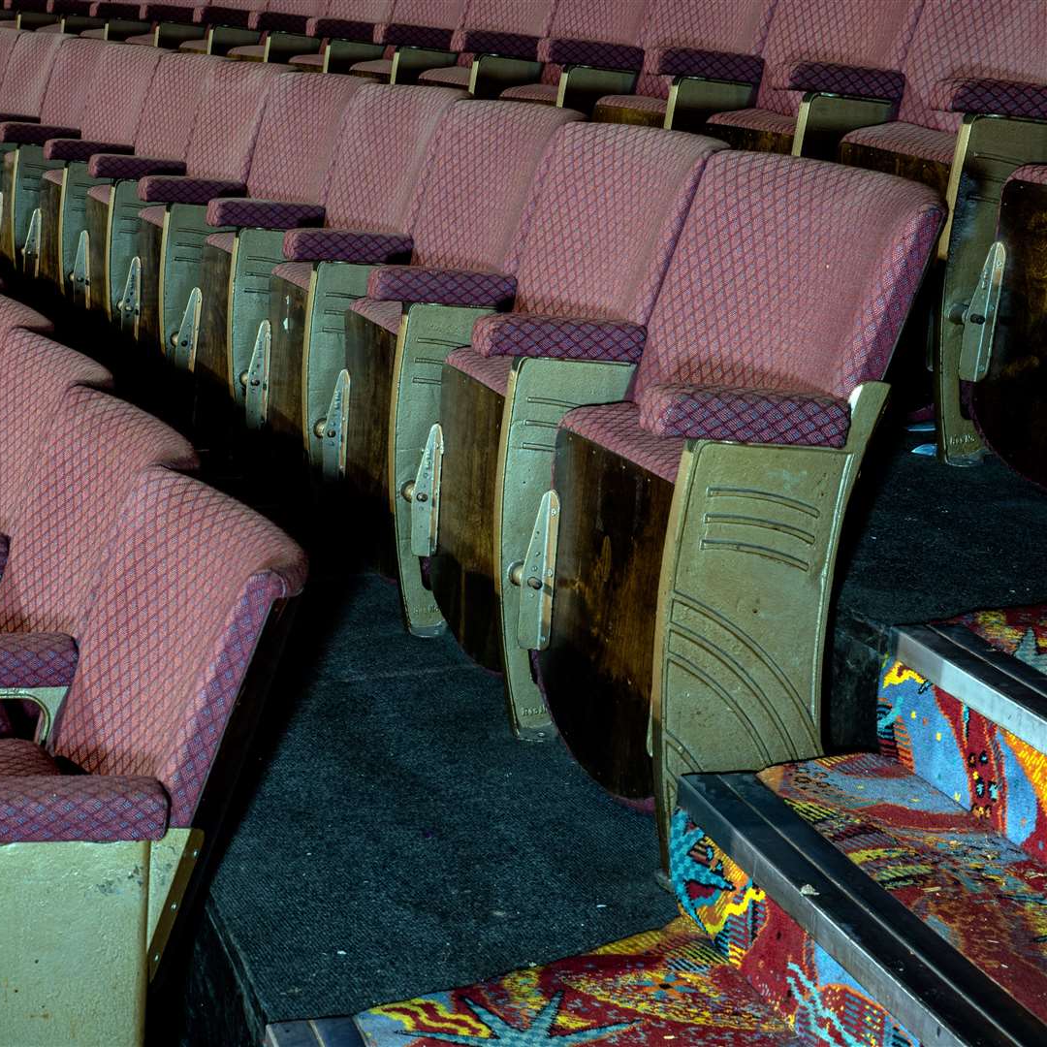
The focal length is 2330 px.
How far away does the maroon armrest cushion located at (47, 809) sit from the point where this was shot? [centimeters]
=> 305.8 centimeters
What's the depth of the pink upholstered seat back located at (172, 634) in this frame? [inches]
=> 128.8 inches
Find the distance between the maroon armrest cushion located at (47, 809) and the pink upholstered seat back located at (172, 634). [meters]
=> 0.341 meters
